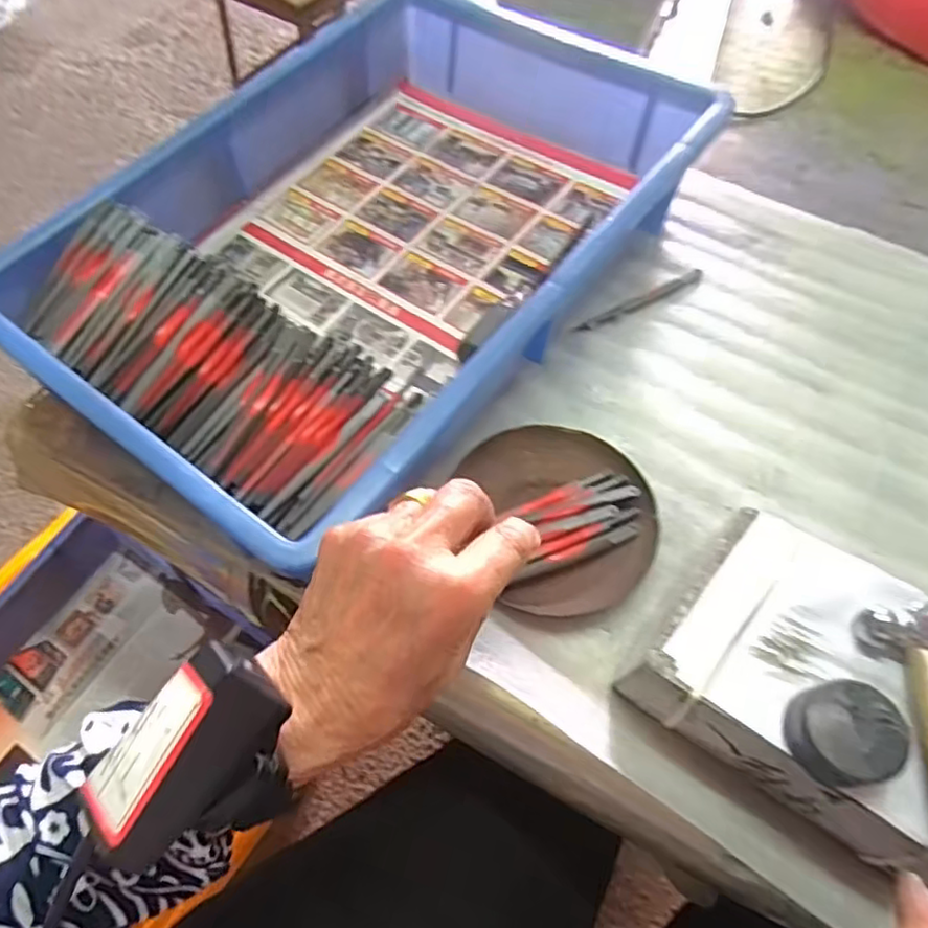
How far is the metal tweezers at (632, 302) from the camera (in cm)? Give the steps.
Opposite edges: (574, 333), (703, 273)
Real size across the line of sight ≈ 9.7 cm
Size in the image = sqrt((703 - 574)^2 + (333 - 273)^2) = 142 px
Focal length ≈ 680 px
Depth = focal length * real size / size in the image = 680 * 9.7 / 142 = 46.5 cm
